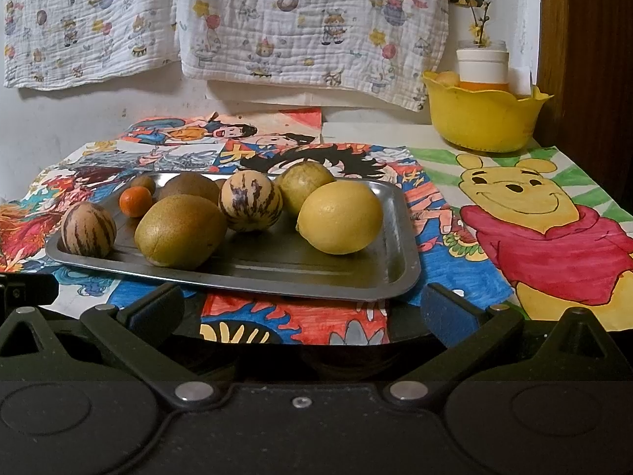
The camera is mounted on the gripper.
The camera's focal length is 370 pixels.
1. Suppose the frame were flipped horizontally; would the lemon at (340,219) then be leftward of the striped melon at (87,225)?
Yes.
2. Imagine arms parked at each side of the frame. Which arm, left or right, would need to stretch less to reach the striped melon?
Left.
